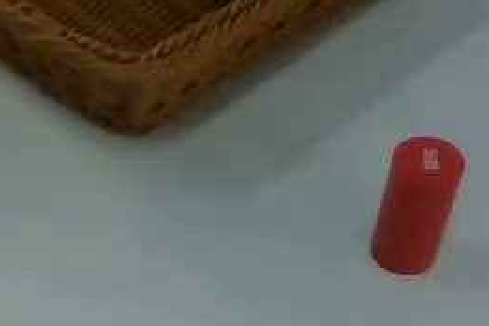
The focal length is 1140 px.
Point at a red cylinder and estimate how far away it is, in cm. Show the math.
Pixel: (429, 163)
Edge pixels: (382, 196), (449, 213)
Span in pixels = sqrt((449 - 382)^2 + (213 - 196)^2) = 69 px
True span ≈ 2.9 cm
Depth = focal length * true span / span in pixels = 1140 * 2.9 / 69 = 47.9 cm
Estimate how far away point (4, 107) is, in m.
0.585
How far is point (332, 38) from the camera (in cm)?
62.8
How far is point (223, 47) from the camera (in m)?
0.543
